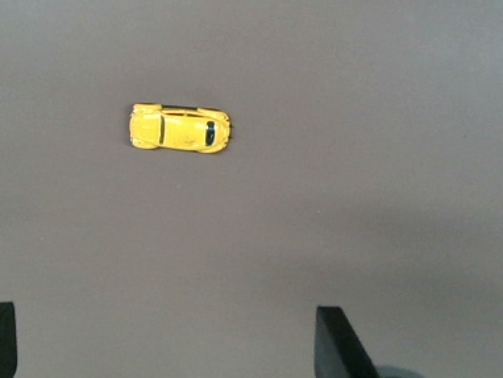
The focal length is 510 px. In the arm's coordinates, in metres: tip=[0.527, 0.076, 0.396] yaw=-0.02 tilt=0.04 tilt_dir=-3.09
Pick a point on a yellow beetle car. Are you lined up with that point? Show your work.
Yellow beetle car: at (198, 129)
Going straight down, the gripper lands at: (205, 146)
Offset right in the picture ≈ -0.006 m
Offset up in the picture ≈ 0.018 m
Picture right, in the arm's axes = (cos(yaw), sin(yaw)) = (cos(-0.02), sin(-0.02)) = (1.000, -0.020)
Picture up, in the arm's axes = (-sin(yaw), cos(yaw)) = (0.020, 1.000)
Move = offset right × picture right + offset up × picture up = -0.006 × (1.000, -0.020) + 0.018 × (0.020, 1.000) = (-0.006, 0.018) m
Target = tip + move = (0.527, 0.076) + (-0.006, 0.018) = (0.521, 0.094) m
Distance to move = √((-0.006)² + 0.018²) = 0.019 m
Lined up (within 0.02 m)? 0.019 < 0.02, so yes
